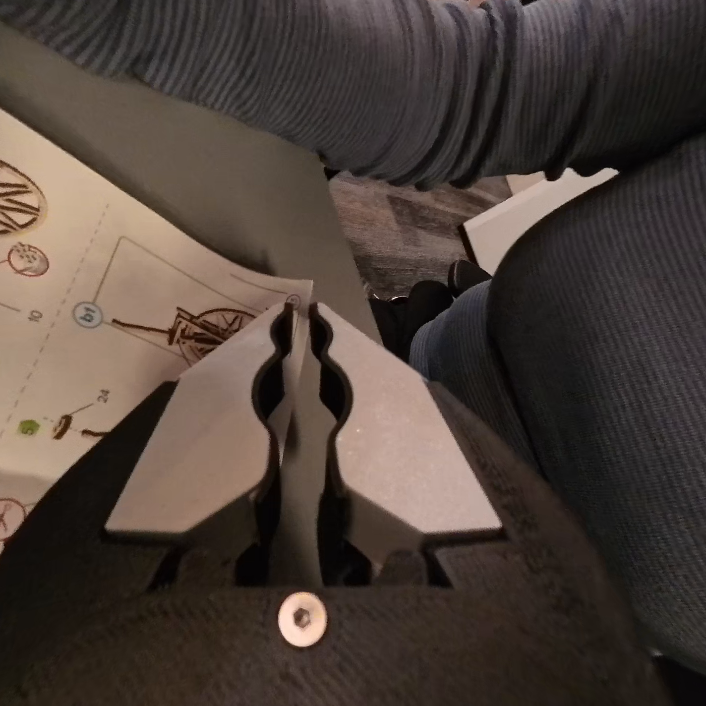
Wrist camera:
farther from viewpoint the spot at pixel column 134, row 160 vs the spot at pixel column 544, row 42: the spot at pixel column 544, row 42
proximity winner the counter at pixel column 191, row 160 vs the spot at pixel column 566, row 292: the counter at pixel column 191, row 160
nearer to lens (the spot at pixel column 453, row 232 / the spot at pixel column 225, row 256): the spot at pixel column 225, row 256
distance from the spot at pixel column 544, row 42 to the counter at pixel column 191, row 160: 227 mm
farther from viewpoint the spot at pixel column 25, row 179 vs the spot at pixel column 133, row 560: the spot at pixel column 25, row 179
